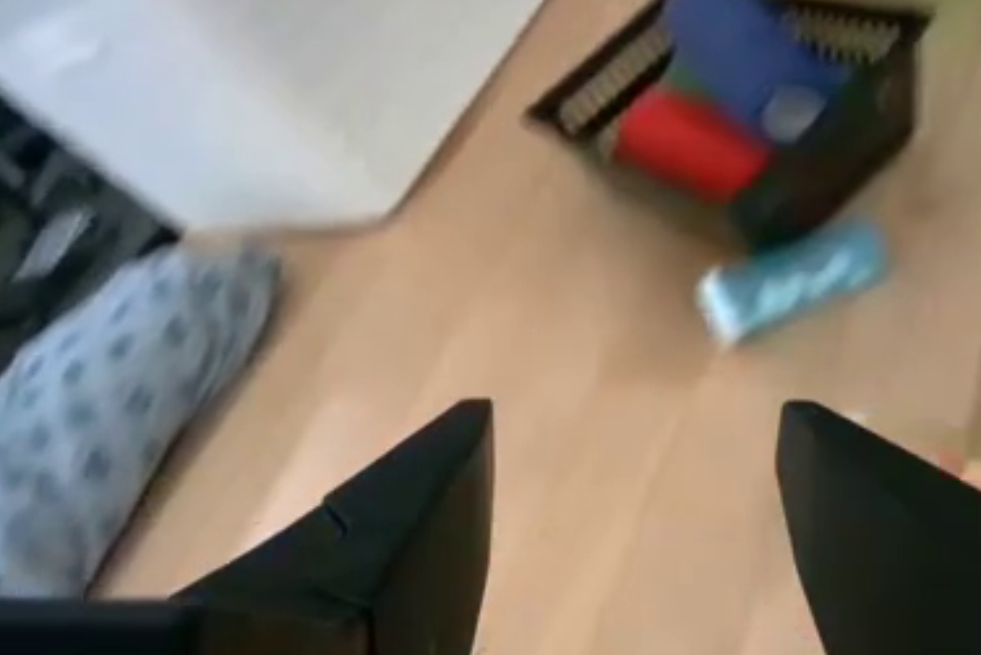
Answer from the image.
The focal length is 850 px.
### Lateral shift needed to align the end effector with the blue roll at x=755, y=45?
7.0 cm right.

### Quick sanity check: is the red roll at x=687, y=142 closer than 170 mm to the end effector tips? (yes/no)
No.

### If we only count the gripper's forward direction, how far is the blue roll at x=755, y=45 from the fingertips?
24.9 cm.

